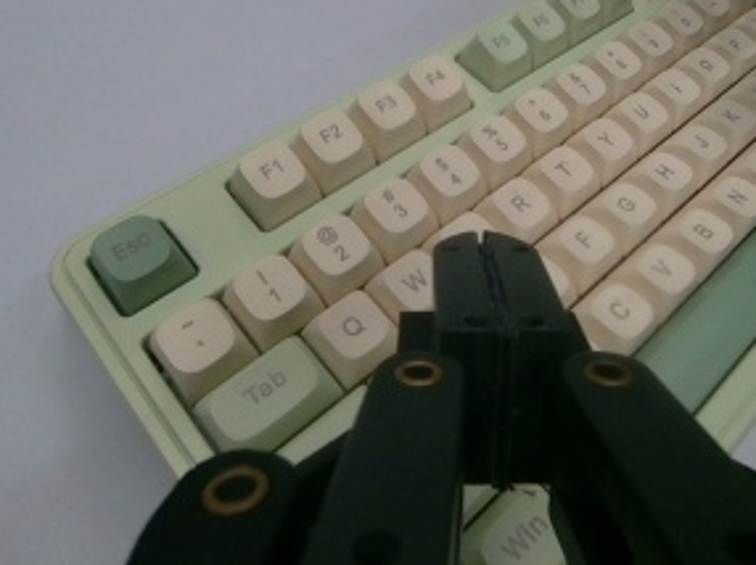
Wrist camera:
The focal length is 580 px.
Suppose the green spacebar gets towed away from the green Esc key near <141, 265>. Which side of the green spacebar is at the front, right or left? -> right
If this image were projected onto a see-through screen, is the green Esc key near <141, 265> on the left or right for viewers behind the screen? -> right
